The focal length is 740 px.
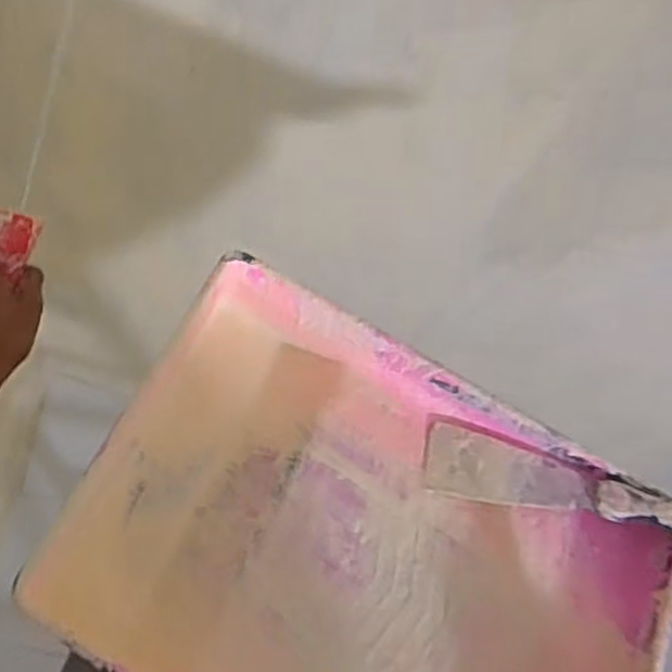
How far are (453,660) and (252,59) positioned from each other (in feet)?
2.187

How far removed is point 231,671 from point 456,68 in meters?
0.639

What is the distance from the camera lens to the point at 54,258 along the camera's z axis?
5.245ft

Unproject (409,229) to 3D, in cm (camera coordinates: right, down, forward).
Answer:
(9.3, -15.3, 108.7)

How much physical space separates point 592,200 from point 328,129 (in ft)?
1.077

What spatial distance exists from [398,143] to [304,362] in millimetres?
465

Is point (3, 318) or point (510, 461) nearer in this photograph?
point (3, 318)

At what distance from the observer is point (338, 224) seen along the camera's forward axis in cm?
114.7

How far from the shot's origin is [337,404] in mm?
569

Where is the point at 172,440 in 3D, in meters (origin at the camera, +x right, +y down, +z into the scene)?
(-0.123, 0.076, 0.543)

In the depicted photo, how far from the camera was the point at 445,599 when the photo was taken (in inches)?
21.02

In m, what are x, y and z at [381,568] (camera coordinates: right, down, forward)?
(0.023, 0.152, 0.531)

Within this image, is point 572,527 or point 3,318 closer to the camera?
point 3,318

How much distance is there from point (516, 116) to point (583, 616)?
53.2cm

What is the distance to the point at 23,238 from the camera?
0.517 meters

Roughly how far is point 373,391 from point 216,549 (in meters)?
0.161

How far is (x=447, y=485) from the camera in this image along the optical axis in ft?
1.841

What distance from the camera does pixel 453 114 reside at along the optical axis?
900mm

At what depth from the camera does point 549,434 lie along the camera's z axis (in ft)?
1.853

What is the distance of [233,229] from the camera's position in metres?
1.244
